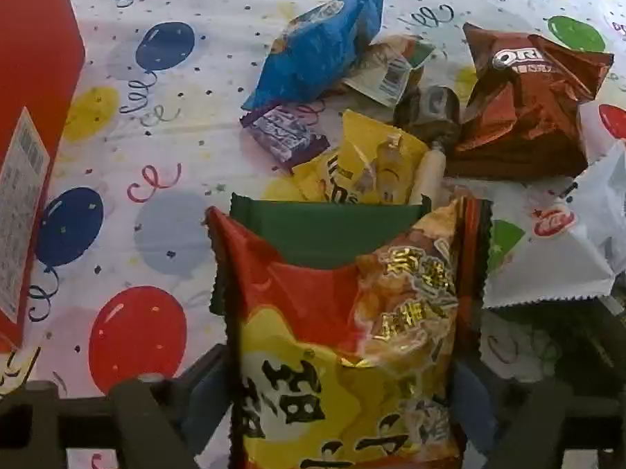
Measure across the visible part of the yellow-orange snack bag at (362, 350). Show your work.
Physical span ≈ 5.7 cm
Edge pixels: (238, 353), (452, 348)
Span in the image = √((452 - 238)² + (353 - 348)²) = 214 px
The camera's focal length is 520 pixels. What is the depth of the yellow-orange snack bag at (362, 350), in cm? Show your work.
Distance from the camera = focal length × physical span / span in the image = 520 × 5.7 / 214 = 13.9 cm
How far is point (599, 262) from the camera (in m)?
0.173
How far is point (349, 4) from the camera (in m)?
0.240
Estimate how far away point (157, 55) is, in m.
0.296
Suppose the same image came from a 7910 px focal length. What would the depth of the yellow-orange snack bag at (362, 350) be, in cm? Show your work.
Distance from the camera = focal length × physical span / span in the image = 7910 × 5.7 / 214 = 210.7 cm
